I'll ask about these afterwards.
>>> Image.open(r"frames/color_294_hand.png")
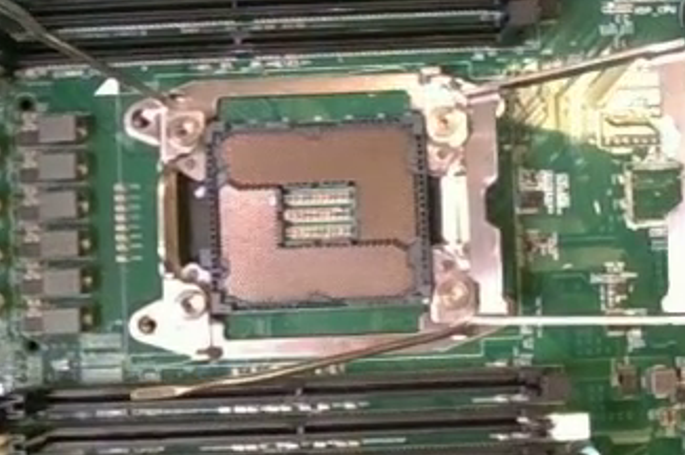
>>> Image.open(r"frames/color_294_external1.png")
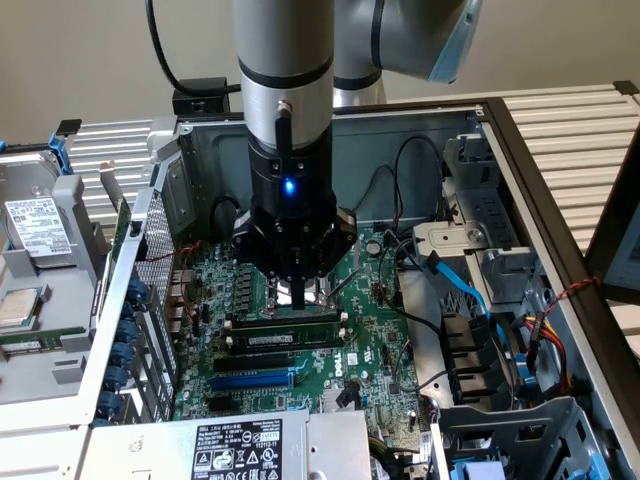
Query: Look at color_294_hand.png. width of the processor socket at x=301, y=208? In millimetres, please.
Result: 57 mm
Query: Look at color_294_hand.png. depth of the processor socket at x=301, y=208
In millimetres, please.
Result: 225 mm
